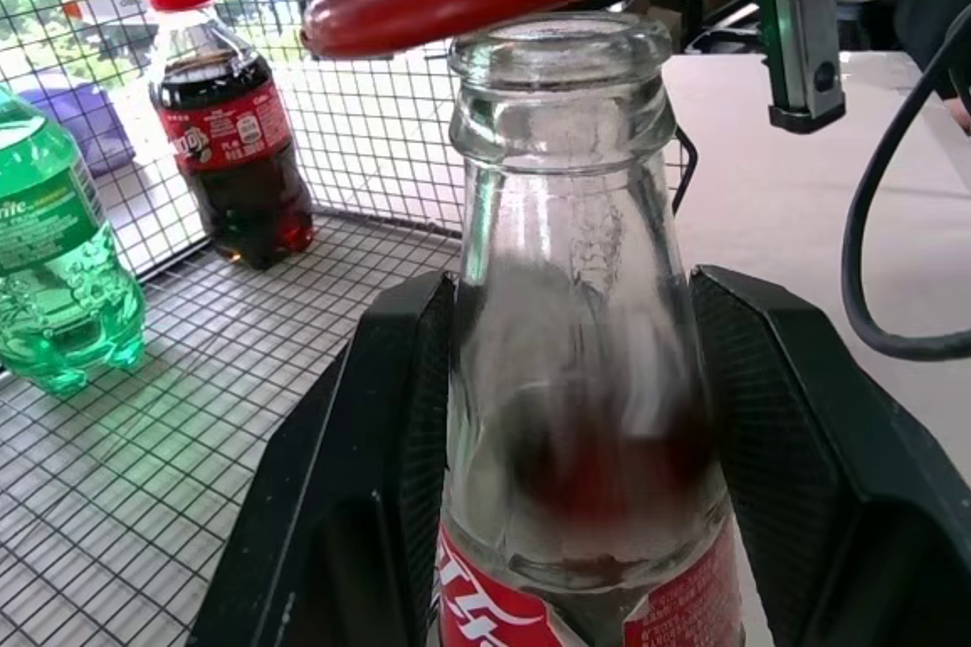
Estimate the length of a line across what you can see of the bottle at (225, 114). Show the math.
Real size ≈ 5.6 cm
Opposite edges: (168, 137), (277, 94)
Size in pixels = √((277 − 168)² + (137 − 94)²) = 117 px
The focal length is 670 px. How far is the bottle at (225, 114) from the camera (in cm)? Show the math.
Distance from the camera = focal length × real size ÷ size in pixels = 670 × 5.6 ÷ 117 = 32.1 cm
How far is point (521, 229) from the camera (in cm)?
8.7
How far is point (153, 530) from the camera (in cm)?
22.9
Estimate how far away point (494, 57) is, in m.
0.081
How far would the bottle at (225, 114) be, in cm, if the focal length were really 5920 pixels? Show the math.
Distance from the camera = focal length × real size ÷ size in pixels = 5920 × 5.6 ÷ 117 = 283.4 cm
